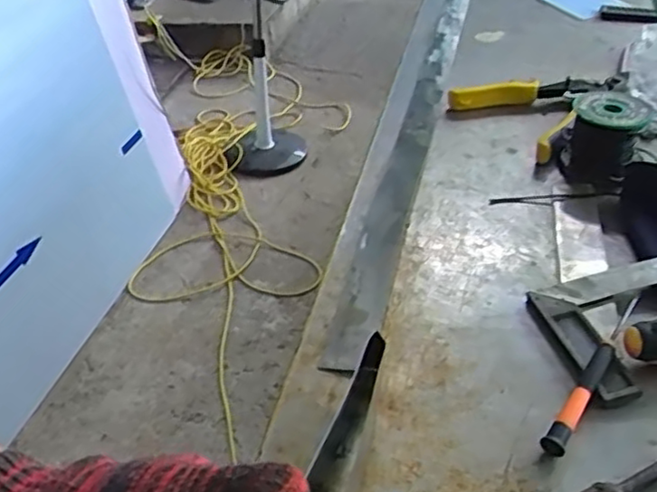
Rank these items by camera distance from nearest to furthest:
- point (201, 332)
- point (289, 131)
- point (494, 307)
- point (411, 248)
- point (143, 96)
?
point (494, 307) → point (411, 248) → point (201, 332) → point (143, 96) → point (289, 131)

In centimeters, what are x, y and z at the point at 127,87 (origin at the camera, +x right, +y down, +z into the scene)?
(-51.8, -40.8, 175.6)

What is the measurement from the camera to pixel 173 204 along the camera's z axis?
1.94 m

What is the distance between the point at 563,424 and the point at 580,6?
87.7cm

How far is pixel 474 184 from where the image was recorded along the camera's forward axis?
2.214 feet

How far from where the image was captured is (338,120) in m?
2.53

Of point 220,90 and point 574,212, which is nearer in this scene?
point 574,212

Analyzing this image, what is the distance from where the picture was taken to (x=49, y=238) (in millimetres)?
1989

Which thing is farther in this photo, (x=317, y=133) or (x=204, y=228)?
(x=317, y=133)

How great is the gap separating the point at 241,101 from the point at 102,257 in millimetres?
889

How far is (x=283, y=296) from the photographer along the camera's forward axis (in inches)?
66.97

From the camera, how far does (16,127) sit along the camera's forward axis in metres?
1.96

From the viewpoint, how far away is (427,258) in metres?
0.58

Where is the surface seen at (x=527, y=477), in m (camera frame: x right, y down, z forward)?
(0.119, 0.139, 0.411)

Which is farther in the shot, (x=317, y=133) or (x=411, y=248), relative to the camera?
(x=317, y=133)

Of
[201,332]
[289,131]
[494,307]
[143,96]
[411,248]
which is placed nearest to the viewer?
[494,307]

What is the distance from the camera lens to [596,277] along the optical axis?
54.2 cm

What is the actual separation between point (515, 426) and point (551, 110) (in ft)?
1.53

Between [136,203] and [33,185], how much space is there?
1.192ft

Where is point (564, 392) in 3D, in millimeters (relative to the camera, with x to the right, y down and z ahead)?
(158, 98, 458)

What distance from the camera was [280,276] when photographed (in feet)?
5.78

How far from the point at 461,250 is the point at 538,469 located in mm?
219

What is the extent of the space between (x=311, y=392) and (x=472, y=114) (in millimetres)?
456
